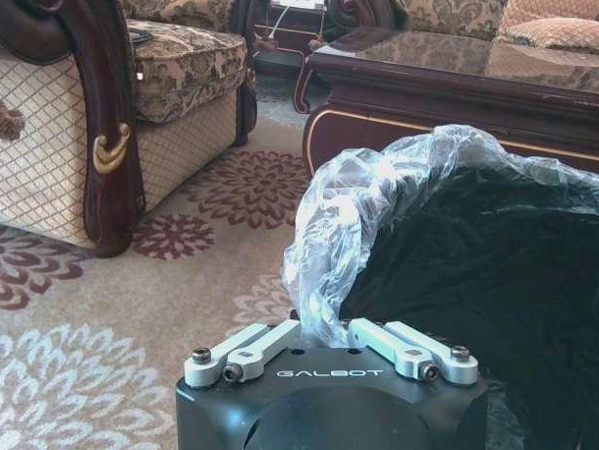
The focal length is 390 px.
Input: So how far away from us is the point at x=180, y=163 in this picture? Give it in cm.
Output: The depth is 118.6 cm.
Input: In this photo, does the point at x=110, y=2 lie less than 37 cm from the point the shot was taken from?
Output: no
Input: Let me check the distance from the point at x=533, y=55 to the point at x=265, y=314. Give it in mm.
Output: Close to 1017 mm.
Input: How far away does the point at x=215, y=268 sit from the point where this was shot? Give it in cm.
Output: I'd say 96.9 cm.
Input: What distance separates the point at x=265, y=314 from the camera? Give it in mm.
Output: 851 mm.
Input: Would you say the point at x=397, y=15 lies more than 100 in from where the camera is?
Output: no
